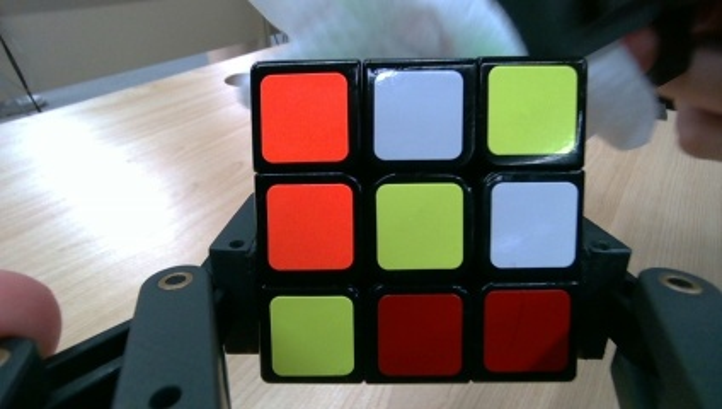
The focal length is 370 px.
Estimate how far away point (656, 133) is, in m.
0.372
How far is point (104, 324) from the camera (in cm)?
19.3
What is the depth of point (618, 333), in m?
0.070
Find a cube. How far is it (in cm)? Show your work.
Location: (419, 217)
Edges: (377, 226), (462, 226)
Size in the image = 462 − 377 = 85 px
True size ≈ 1.6 cm
Distance = focal length × true size ÷ size in the image = 370 × 1.6 ÷ 85 = 7.0 cm
